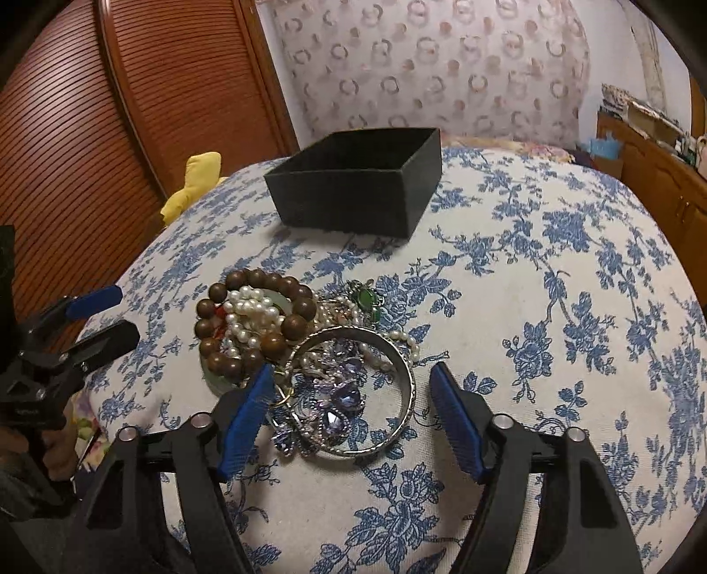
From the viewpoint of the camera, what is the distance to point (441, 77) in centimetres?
137.3

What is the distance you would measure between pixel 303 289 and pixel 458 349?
0.306 ft

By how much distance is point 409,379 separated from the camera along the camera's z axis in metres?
0.122

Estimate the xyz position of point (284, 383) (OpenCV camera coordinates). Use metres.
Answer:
(-0.032, 0.040, 0.120)

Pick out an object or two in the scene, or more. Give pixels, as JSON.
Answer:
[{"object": "silver bangle", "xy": [408, 376]}]

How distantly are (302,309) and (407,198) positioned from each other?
104 millimetres

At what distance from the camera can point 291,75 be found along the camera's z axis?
1652mm

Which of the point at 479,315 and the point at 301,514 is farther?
the point at 479,315

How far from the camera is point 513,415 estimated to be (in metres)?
0.102

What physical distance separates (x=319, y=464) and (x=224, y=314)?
106 mm

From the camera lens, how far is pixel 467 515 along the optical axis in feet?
0.256

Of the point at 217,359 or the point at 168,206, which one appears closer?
the point at 217,359

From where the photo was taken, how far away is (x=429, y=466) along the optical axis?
0.098 m

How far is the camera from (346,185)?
0.187 m

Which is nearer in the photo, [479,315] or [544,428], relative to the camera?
[544,428]

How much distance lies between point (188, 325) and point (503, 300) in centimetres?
23.0

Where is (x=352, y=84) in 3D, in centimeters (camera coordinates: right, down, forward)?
(0.2, -163.9, 161.7)

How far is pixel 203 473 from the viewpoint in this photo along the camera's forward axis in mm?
51
